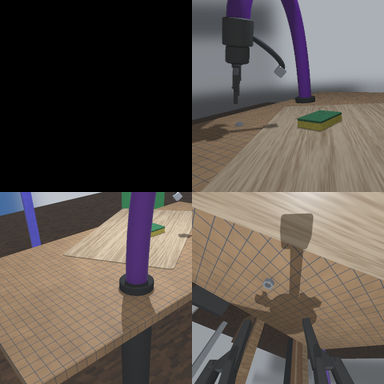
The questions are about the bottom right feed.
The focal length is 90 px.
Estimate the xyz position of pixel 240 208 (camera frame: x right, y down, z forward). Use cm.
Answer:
(-5.7, -9.4, 10.3)

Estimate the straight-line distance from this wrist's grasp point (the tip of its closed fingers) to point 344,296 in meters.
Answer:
0.144

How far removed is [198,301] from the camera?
1.064 meters

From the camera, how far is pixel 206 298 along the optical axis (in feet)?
3.734

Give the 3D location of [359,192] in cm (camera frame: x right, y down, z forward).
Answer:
(6.6, -9.0, 8.8)

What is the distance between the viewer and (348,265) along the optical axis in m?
0.136

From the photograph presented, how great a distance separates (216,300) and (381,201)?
1.602m

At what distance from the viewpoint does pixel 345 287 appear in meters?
0.167

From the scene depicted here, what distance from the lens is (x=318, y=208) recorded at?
0.320 ft

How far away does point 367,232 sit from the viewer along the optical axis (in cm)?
10.9

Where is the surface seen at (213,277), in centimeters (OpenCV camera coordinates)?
(-16.4, -2.3, 18.5)

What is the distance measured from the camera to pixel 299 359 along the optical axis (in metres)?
1.317

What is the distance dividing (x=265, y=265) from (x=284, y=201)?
8.6cm

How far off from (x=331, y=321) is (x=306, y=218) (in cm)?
24.2

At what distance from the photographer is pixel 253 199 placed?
96 millimetres

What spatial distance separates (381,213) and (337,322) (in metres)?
0.231

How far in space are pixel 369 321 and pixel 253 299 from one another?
289 mm

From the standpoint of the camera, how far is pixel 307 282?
0.169 m

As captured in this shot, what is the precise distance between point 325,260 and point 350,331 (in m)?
0.246
